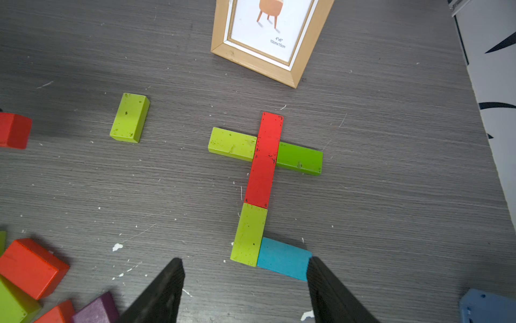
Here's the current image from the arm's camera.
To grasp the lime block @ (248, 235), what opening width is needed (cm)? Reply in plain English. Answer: Side to side, the width of the lime block @ (248, 235) is about 2.9 centimeters.
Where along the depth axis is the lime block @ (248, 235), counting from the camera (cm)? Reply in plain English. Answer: The estimated depth of the lime block @ (248, 235) from the camera is 20.2 centimeters.
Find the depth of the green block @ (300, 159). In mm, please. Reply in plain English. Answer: From the viewpoint of this photo, the green block @ (300, 159) is 229 millimeters away.
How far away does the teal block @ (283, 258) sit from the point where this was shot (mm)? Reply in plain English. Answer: The estimated depth of the teal block @ (283, 258) from the camera is 197 millimeters.
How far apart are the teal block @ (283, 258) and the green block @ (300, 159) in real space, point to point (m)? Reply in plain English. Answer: A straight line from the teal block @ (283, 258) to the green block @ (300, 159) would be 0.109 meters long.
